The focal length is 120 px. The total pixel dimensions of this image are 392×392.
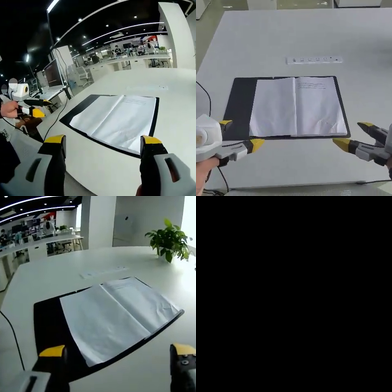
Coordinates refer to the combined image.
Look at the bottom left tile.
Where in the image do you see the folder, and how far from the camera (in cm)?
(52, 322), 33.6 cm

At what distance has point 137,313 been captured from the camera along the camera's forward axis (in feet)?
1.12

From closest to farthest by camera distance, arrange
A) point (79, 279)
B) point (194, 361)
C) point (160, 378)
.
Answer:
1. point (194, 361)
2. point (160, 378)
3. point (79, 279)

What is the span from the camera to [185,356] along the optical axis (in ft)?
0.19

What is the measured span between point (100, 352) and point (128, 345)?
0.233 ft

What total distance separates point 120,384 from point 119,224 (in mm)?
3857

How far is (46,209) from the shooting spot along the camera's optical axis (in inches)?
188.93

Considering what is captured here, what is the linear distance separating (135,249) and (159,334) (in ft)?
3.69

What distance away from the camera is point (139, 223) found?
256.0 cm

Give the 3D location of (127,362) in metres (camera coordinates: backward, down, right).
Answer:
(-0.224, 0.158, 0.062)

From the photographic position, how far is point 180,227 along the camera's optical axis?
5.539 ft

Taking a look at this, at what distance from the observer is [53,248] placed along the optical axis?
401.4 centimetres

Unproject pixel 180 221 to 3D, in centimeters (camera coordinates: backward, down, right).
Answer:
(-162.5, -163.0, 171.3)

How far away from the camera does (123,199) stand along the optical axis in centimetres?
267.6

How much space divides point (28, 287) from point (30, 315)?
9.05 inches

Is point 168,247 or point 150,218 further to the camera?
point 150,218

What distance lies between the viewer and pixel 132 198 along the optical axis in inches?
94.83

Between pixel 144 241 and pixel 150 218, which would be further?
pixel 144 241
